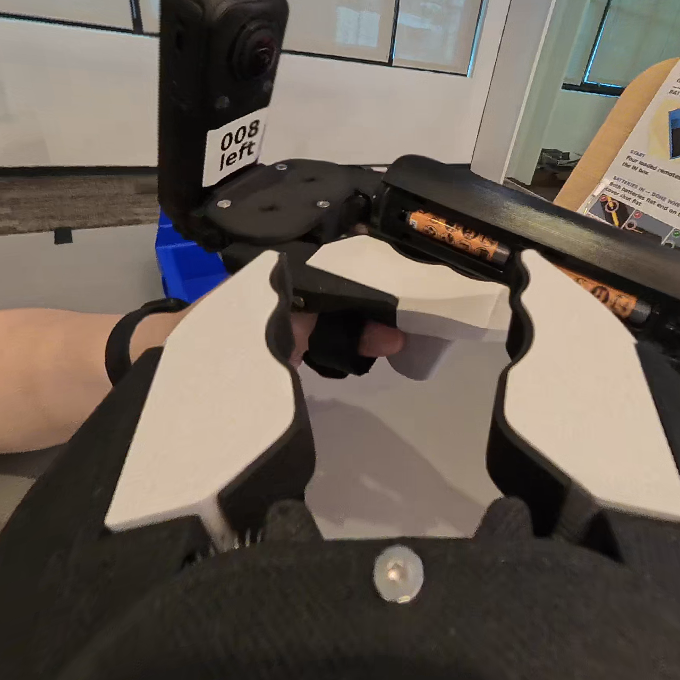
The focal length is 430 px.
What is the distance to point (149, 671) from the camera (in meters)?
0.052

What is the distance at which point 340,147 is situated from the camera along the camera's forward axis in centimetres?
298.2

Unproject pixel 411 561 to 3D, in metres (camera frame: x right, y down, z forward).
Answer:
(0.010, 0.026, 0.056)

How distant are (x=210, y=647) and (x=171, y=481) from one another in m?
0.026

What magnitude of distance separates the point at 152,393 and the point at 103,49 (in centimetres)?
287.0

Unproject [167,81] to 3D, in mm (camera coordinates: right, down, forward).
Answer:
(-62, -96, 155)

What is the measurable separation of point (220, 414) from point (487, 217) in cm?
11.3

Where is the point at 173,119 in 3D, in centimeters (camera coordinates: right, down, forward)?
(-6.2, -8.6, 16.5)

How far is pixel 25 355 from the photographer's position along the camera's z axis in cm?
30.7

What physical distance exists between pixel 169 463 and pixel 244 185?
15.3 centimetres

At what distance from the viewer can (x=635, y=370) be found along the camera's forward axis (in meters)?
0.077

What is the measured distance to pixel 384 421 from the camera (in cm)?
42.5

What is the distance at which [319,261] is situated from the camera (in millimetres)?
165

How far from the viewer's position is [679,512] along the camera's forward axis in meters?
0.058

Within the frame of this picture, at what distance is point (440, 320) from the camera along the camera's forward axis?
14.9 centimetres

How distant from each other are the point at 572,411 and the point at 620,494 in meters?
0.015

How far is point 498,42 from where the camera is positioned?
9.463ft
